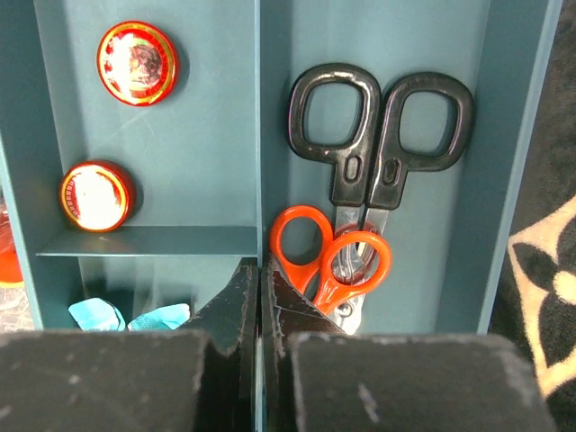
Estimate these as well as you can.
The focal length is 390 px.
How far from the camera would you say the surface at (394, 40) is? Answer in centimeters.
13.1
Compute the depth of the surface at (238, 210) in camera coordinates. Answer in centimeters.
14.5
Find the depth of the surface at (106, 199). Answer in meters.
0.131
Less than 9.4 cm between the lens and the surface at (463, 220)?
No
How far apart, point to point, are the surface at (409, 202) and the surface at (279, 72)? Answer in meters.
0.068
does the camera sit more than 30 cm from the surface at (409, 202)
No
